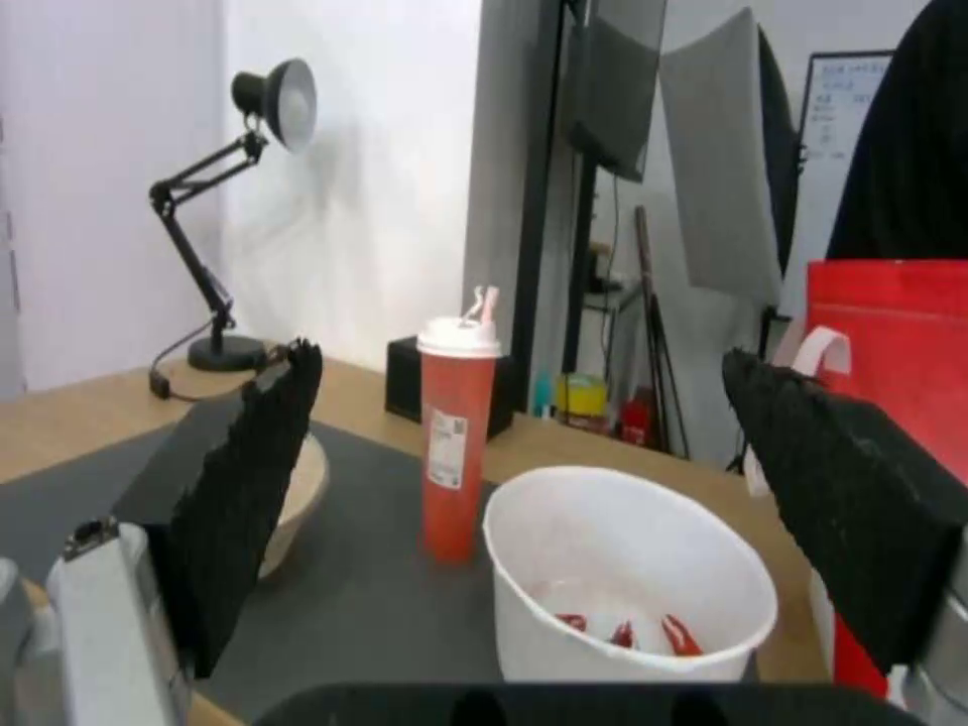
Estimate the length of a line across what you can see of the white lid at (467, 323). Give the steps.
Actual size ≈ 7.1 cm
Opposite edges: (427, 323), (493, 323)
Size in pixels = 493 − 427 = 66 px
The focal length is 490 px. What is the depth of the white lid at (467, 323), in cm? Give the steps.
Distance = focal length × actual size ÷ size in pixels = 490 × 7.1 ÷ 66 = 52.7 cm
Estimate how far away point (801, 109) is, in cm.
255.8
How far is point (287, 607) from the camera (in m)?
0.443
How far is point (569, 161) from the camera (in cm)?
132.8
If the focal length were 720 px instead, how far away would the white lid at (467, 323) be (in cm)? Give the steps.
Distance = focal length × actual size ÷ size in pixels = 720 × 7.1 ÷ 66 = 77.5 cm
